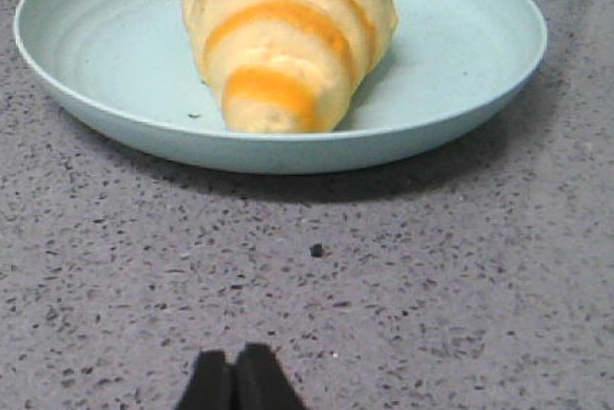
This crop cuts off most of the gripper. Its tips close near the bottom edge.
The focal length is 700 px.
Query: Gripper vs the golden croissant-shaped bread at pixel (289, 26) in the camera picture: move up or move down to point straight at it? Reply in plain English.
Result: Move the hand up.
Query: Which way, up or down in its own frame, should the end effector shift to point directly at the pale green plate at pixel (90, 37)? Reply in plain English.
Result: To aim directly at the pale green plate at pixel (90, 37), the end effector must shift, in its own frame, up.
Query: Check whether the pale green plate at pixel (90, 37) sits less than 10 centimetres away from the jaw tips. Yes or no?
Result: No
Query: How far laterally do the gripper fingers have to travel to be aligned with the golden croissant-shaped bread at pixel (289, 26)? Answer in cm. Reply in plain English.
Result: For the golden croissant-shaped bread at pixel (289, 26): 1.8 centimetres to the right.
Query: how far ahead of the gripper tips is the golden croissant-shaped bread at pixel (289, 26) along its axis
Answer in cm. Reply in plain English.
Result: About 14.1 centimetres.
